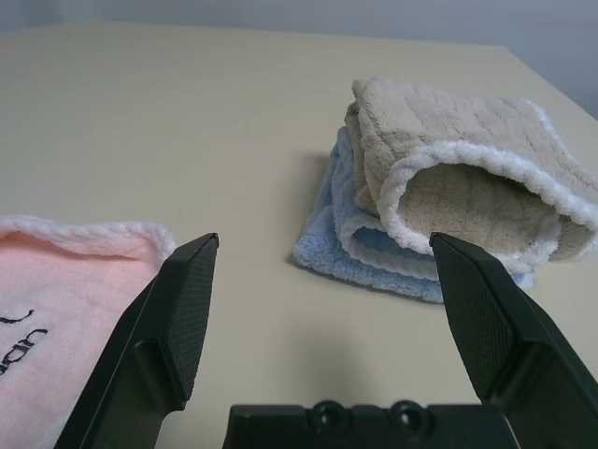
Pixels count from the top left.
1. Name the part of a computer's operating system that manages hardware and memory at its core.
The kernel
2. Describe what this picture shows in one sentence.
A black two-fingered gripper is held over a pale tabletop with a beige folded cloth stacked on a blue one at the right and a pink cloth at the left.
3. Depth reading at the beige cloth at pixel (468, 178)? Tell me briefly.
Around 7.2 in.
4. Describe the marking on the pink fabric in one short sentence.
It has dark, cursive-style lettering on it, only partly in view.
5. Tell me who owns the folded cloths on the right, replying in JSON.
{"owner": null, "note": "The photo doesn't show who owns the cloths."}
6. Answer this for the image: pixel (502, 425) closer to the camera than pixel (437, 295)?
yes
